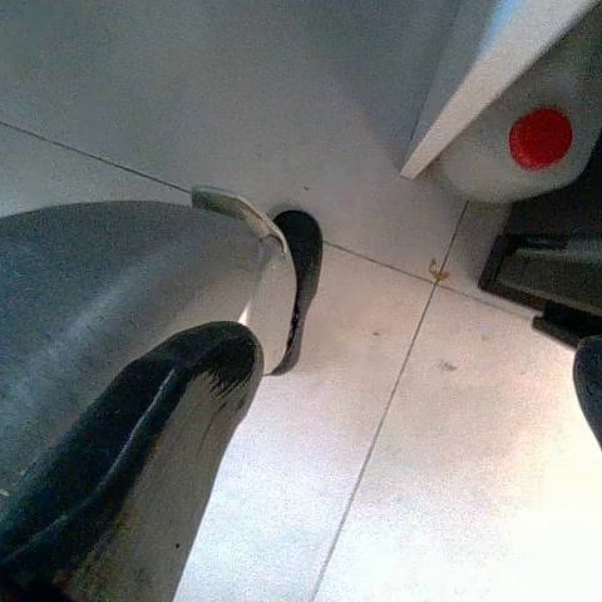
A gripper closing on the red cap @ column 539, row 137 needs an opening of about 51 mm.
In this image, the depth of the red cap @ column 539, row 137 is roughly 402 mm.
